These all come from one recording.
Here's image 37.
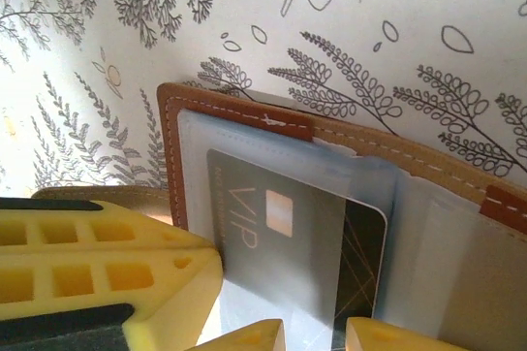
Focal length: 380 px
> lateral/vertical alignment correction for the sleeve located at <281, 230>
left 0.9cm, then up 2.2cm
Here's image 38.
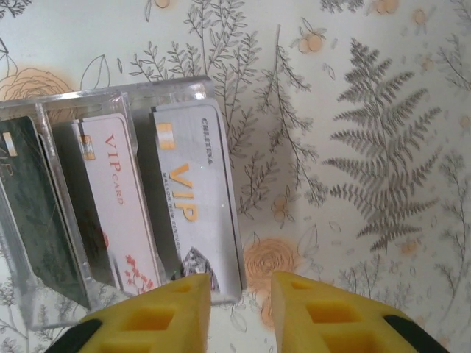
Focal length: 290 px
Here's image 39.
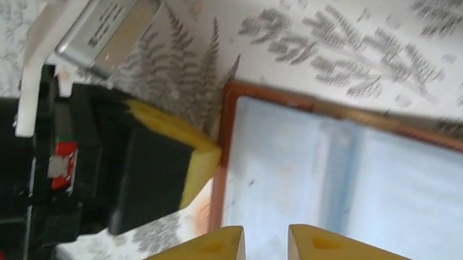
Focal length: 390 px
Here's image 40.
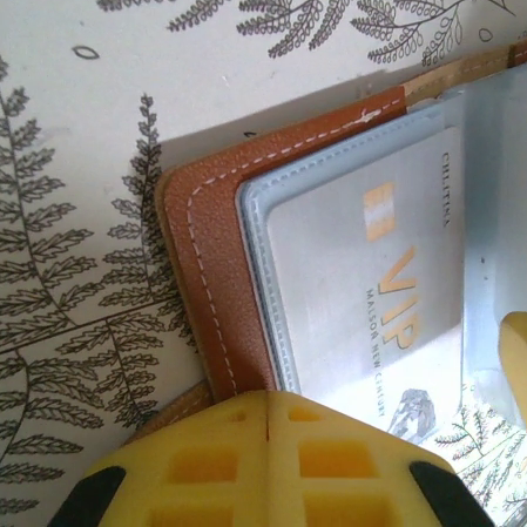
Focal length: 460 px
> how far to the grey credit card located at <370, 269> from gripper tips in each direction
right 2.2cm, then up 2.5cm, then forward 1.6cm
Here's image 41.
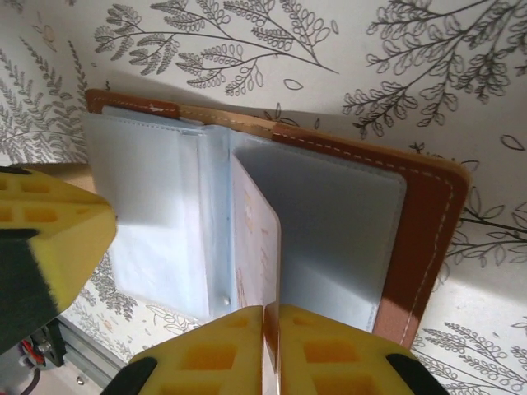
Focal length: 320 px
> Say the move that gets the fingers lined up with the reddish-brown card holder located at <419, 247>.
right 4.5cm, then up 1.8cm
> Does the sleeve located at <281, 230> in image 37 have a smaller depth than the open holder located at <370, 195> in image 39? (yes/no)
yes
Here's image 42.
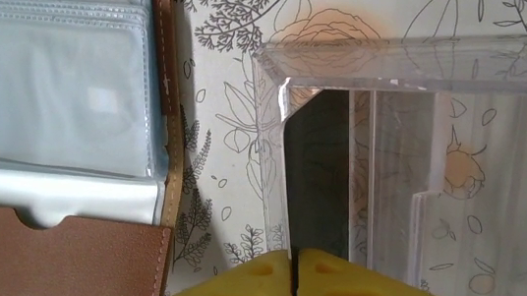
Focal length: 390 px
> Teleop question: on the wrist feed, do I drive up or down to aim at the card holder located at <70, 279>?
down
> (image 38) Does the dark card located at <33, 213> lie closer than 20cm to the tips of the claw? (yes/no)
yes
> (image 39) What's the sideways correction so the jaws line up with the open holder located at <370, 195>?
right 5.1cm
